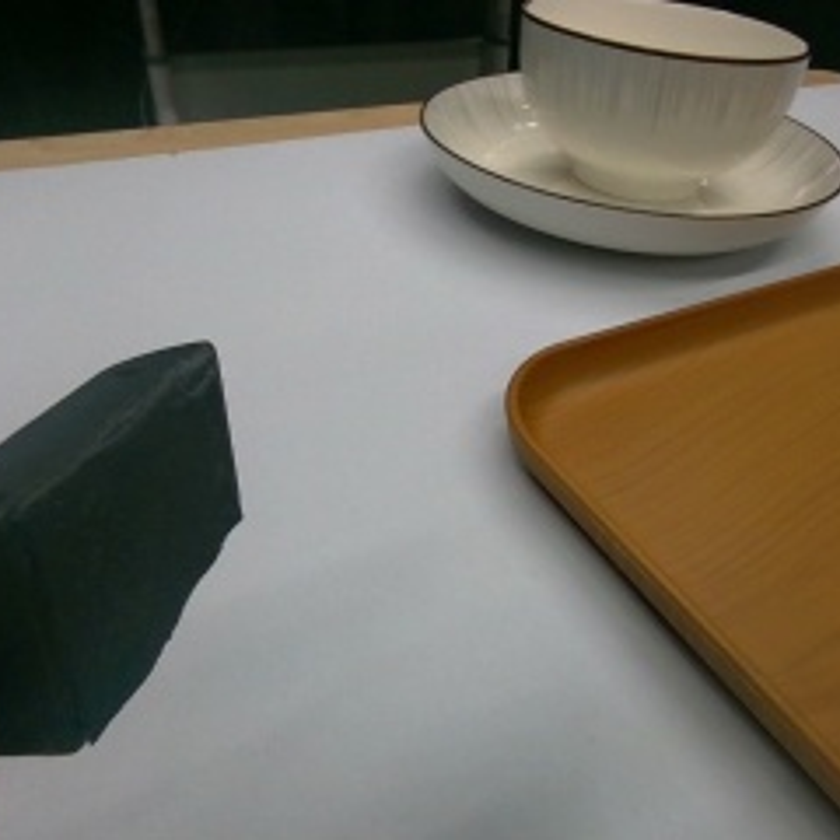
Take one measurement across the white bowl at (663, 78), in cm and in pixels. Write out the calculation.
Actual span ~ 9.9 cm
Edges: (533, 99), (792, 99)
Span in the image = 792 - 533 = 259 px
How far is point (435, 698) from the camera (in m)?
0.139
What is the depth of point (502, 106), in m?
0.368
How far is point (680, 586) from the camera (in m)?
0.162
